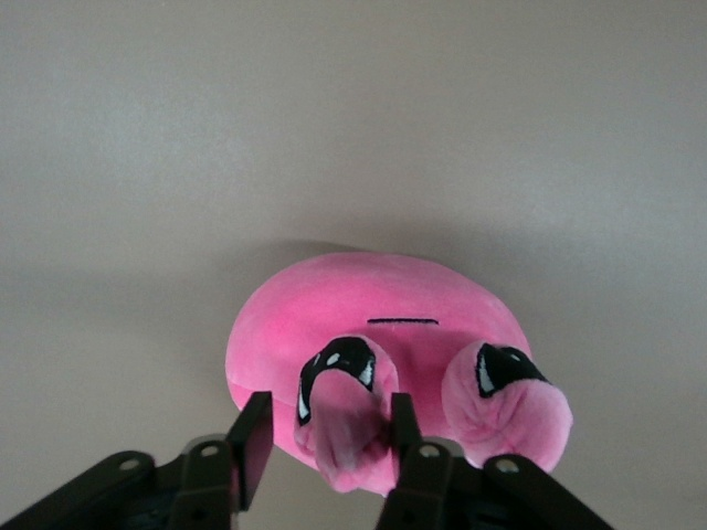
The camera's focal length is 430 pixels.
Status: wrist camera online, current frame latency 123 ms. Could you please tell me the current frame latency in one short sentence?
The current frame latency is 123 ms.

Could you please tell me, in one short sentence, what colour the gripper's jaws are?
The gripper's jaws are black.

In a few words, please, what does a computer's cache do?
Stores frequently used data for faster access

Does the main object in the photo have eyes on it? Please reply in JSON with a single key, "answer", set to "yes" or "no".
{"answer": "yes"}

Need the closer of the spot at (214, 179) and the pink toy at (376, 320) to the camera.
The pink toy at (376, 320)

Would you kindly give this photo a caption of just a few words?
Pink plush toy near gripper jaws

